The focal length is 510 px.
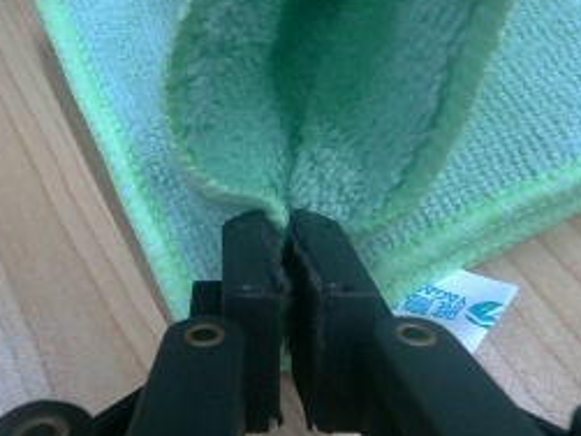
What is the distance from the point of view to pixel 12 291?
11.4 cm

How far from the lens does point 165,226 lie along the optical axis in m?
0.098

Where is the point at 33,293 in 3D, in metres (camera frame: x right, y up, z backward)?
(-0.062, -0.018, -0.114)

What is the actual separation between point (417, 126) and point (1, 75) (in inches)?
4.76

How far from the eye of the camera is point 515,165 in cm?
9.4

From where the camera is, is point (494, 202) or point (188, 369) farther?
point (494, 202)

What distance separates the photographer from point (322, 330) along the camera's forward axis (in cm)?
7.0

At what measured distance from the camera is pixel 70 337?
0.110 meters

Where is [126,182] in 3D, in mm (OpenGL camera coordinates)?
(-35, 8, -104)

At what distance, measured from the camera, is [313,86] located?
0.101 m

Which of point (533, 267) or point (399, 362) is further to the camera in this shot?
point (533, 267)

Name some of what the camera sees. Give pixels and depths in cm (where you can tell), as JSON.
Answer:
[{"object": "small white tag", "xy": [452, 307], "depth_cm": 9.5}, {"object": "green cloth", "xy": [390, 75]}]

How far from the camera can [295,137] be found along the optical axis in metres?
0.100

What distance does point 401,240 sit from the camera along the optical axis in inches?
3.64

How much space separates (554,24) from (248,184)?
0.066 meters

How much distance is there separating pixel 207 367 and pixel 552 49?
0.285 ft

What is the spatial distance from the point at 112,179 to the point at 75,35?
0.042 metres

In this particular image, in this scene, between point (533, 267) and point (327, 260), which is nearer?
point (327, 260)
